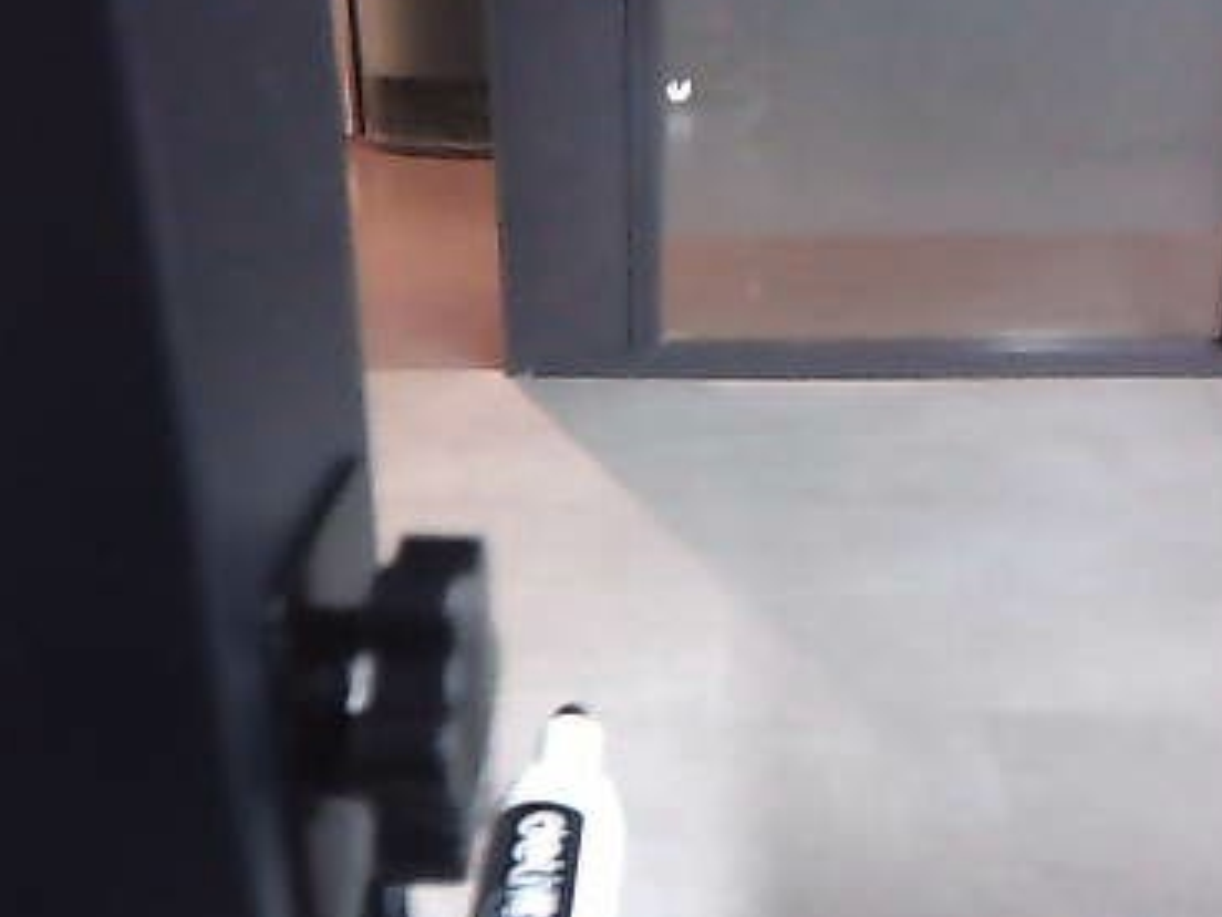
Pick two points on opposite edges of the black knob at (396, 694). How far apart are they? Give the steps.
Real size: about 2.2 cm
Opposite edges: (396, 553), (396, 882)
Apparent size = 882 - 553 = 329 px
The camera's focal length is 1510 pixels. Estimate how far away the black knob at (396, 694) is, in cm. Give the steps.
Depth = focal length * real size / apparent size = 1510 * 2.2 / 329 = 10.1 cm
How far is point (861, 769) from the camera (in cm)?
157.7
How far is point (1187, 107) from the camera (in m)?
2.304
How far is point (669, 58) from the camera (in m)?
2.357
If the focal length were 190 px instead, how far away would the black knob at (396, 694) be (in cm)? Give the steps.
Depth = focal length * real size / apparent size = 190 * 2.2 / 329 = 1.3 cm
